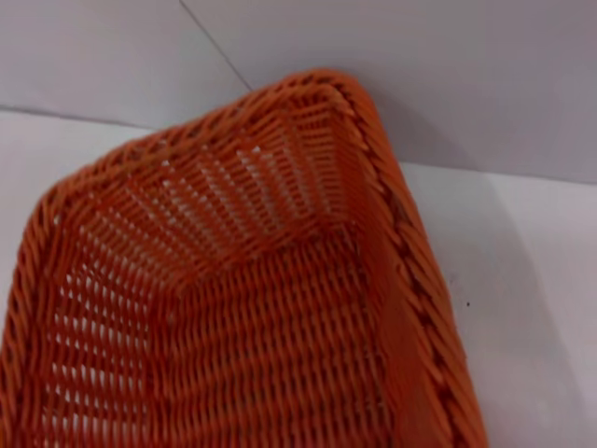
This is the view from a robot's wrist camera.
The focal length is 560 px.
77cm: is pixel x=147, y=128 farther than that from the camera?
No.
